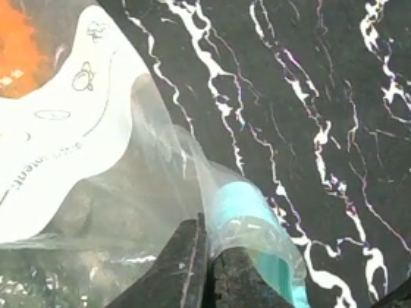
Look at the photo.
> The surface at x=252, y=72 vs the surface at x=203, y=251: how much deeper into the scene is the first, in millimeters?
330
> For this image, is the camera closer to the surface at x=238, y=142 or not, when compared with the surface at x=401, y=103? Return a boolean.
true
> Quick one: depth of the surface at x=285, y=142, in millimeters?
458
> Checking: how far is the surface at x=401, y=103 from the surface at x=203, y=251, in millimeters?
419
